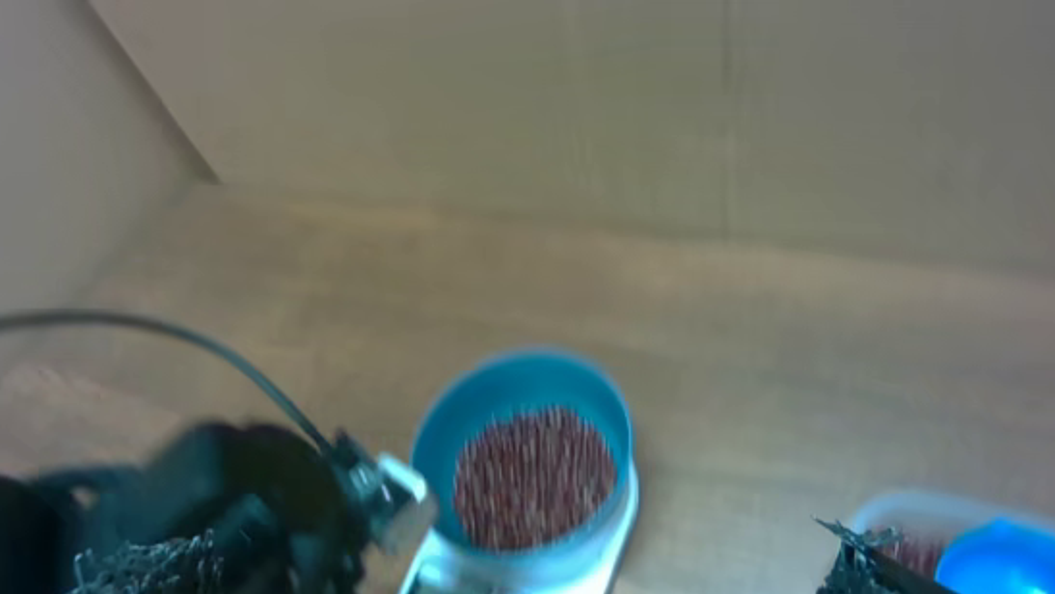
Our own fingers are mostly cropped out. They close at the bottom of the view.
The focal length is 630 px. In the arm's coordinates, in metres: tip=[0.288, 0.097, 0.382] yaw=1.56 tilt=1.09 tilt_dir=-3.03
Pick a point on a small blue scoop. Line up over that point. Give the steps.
Small blue scoop: pixel (1009, 566)
Spot straight below the gripper: below the image
Error right in the image ≈ 0.218 m
Error up in the image ≈ 0.093 m
Image right, in the arm's axes = (cos(yaw), sin(yaw)) = (cos(1.56), sin(1.56)) = (0.011, 1.000)
Image up, in the arm's axes = (-sin(yaw), cos(yaw)) = (-1.000, 0.011)
Move = error right * image right + error up * image up = 0.218 * (0.011, 1.000) + 0.093 * (-1.000, 0.011) = (-0.091, 0.219) m
New position = tip + move = (0.288, 0.097) + (-0.091, 0.219) = (0.197, 0.316) m
Distance to move = sqrt((-0.091)^2 + 0.219^2) = 0.237 m
Lined up to begin with (within 0.02 m)? 0.237 >= 0.02, so no
